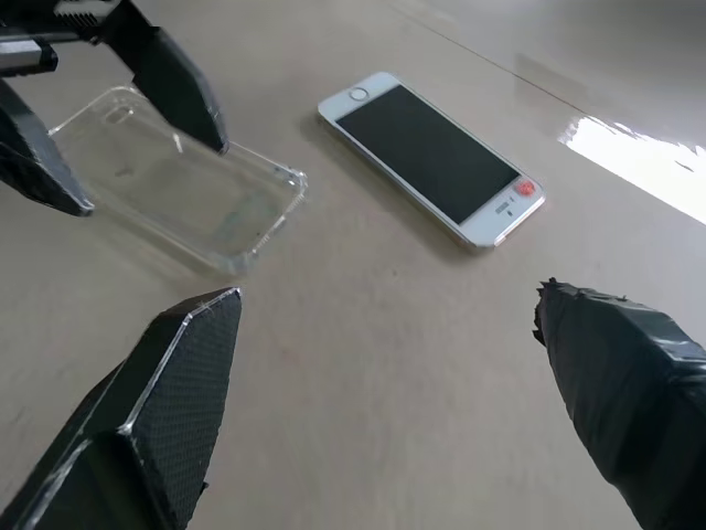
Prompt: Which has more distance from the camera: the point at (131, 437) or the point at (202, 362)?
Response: The point at (202, 362)

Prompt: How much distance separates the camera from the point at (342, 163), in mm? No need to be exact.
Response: 224 millimetres

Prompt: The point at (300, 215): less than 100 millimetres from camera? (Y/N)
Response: N

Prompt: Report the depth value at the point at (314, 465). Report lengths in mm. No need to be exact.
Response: 154 millimetres

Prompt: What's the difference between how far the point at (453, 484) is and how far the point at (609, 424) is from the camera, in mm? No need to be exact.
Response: 80 millimetres

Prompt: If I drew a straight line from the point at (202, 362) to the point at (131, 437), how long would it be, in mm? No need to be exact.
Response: 22 millimetres

